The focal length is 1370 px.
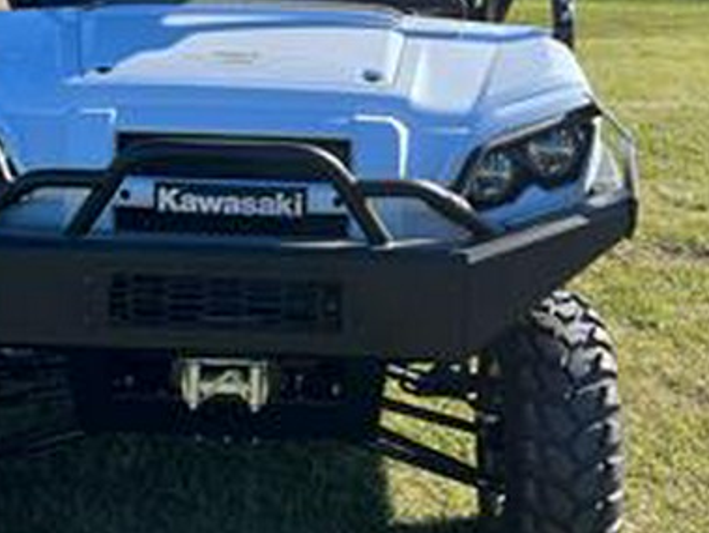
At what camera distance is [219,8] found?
3.07 meters

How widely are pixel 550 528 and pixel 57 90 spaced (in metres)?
1.33

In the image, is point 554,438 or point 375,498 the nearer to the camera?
point 554,438

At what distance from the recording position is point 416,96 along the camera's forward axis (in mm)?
2592

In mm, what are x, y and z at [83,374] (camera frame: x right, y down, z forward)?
(-552, 221, 2786)

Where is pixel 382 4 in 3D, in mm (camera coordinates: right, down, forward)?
(76, -696, 3621)

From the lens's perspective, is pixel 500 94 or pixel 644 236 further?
pixel 644 236

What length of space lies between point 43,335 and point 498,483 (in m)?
1.08

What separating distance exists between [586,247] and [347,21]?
761mm

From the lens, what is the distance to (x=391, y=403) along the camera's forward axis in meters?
3.49

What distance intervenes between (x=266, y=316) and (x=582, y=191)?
68 centimetres

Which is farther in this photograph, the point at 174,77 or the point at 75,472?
the point at 75,472

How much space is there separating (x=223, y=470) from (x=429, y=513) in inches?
20.8

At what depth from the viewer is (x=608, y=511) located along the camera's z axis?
9.55 feet

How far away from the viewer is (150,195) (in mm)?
2475

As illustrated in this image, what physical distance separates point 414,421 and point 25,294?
1.83m

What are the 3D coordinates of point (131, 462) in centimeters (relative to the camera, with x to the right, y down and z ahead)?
(-57, 50, 354)

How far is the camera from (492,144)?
2.54 meters

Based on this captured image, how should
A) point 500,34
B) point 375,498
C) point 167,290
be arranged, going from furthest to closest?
point 375,498 > point 500,34 > point 167,290

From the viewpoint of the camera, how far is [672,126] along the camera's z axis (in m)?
8.50

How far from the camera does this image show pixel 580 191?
268 cm

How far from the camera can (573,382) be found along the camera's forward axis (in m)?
2.87

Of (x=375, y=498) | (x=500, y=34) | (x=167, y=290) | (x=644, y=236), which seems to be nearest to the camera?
(x=167, y=290)
